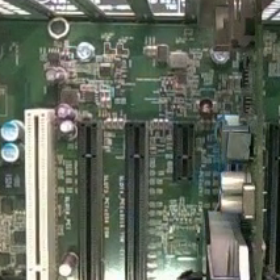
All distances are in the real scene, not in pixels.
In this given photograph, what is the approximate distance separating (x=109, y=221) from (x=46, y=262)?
0.031 metres

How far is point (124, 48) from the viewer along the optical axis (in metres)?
0.225

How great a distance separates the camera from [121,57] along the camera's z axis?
0.741 ft

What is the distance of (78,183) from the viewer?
231mm

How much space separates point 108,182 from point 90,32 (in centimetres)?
6.6

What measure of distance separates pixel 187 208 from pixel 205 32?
0.078m

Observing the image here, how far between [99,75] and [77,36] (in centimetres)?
1.9

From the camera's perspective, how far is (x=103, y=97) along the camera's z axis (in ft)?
0.748

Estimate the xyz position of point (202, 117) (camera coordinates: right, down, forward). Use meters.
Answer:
(0.028, -0.010, 0.225)

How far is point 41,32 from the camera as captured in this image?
0.747ft

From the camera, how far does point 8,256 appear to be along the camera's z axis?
9.34 inches

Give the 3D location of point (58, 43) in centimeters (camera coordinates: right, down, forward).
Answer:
(-3.5, -4.1, 22.7)

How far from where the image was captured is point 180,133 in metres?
0.219

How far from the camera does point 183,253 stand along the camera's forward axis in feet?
0.760

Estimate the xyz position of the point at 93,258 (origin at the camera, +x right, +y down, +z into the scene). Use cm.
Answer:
(-2.0, 5.2, 23.4)

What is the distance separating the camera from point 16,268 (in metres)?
0.238

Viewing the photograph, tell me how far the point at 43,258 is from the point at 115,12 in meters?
0.107
